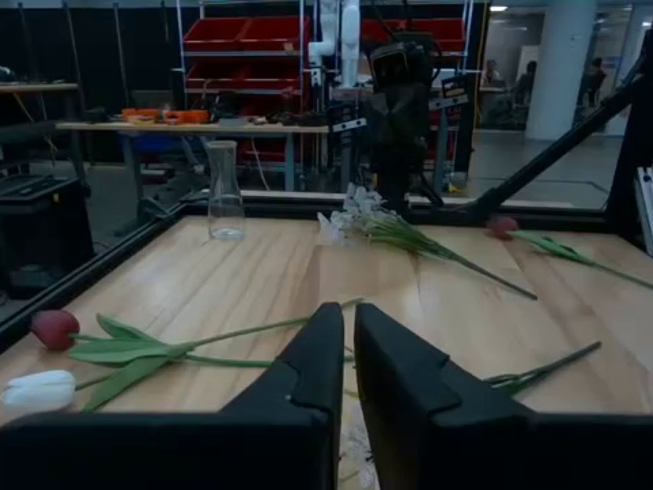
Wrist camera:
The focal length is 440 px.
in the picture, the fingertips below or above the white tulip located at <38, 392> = Above.
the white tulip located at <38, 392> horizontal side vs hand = Left.
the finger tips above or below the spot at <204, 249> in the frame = Below.
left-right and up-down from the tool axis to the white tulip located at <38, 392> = 20.8 centimeters left; 14.9 centimeters down.
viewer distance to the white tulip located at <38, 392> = 31.5 centimeters.
